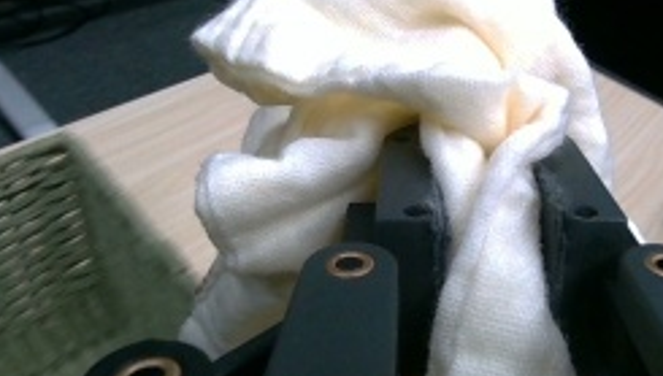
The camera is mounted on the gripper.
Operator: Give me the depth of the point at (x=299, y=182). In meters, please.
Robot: 0.101 meters
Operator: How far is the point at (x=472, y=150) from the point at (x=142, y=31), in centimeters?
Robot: 189.3 centimeters
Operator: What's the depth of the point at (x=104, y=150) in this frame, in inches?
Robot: 18.5 inches
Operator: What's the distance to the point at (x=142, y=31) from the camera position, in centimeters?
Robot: 183.1 centimeters
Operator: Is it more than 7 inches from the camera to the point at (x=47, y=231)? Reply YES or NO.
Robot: YES
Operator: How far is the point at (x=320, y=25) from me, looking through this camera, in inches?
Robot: 4.3 inches
